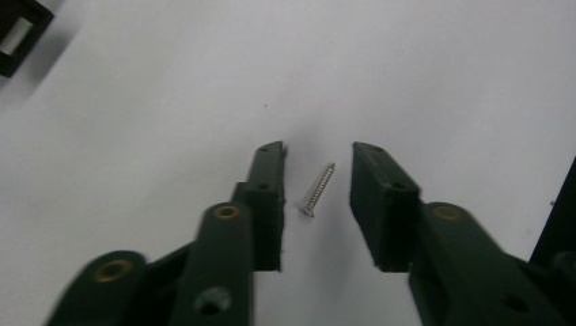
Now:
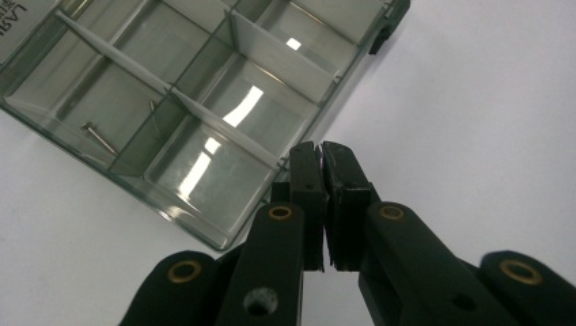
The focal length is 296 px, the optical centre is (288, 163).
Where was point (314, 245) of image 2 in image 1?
on the gripper
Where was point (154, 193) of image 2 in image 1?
out of view
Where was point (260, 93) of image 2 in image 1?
out of view
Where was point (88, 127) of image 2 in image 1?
out of view
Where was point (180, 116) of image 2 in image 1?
out of view
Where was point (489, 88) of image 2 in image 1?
out of view
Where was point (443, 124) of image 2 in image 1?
out of view
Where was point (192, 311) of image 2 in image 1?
on the gripper
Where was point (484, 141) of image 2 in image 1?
out of view
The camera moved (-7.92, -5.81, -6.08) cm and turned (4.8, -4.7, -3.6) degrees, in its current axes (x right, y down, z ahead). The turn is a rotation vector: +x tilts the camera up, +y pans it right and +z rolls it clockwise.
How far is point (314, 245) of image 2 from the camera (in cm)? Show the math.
Same point in image 1: it moves with the camera, so can't triangulate
Depth ≈ 8.2 cm
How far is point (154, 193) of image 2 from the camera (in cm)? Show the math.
Same point in image 1: out of view, so can't triangulate
Depth ≈ 17.0 cm
